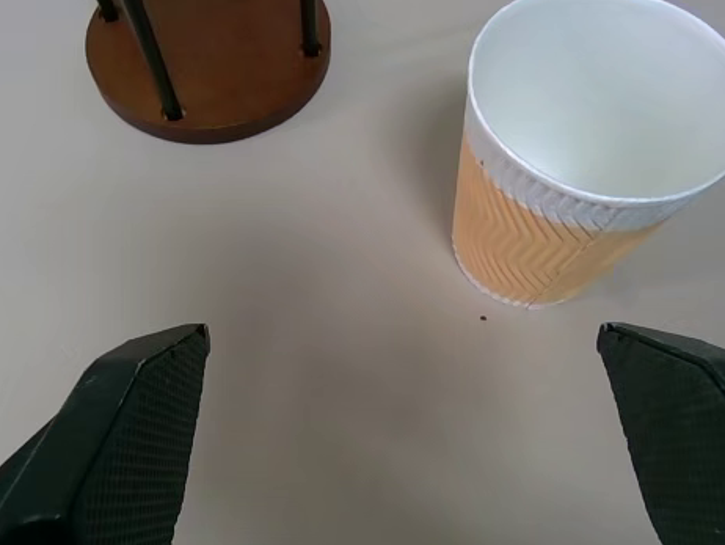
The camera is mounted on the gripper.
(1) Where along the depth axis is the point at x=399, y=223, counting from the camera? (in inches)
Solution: Around 9.7 inches.
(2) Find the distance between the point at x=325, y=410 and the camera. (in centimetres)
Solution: I'd estimate 21.2 centimetres.
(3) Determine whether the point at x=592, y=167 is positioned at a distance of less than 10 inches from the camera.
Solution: yes
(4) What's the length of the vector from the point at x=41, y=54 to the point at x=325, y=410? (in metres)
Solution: They're about 0.214 metres apart.
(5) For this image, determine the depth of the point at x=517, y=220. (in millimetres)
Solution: That's 174 millimetres.
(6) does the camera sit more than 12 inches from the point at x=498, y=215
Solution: no
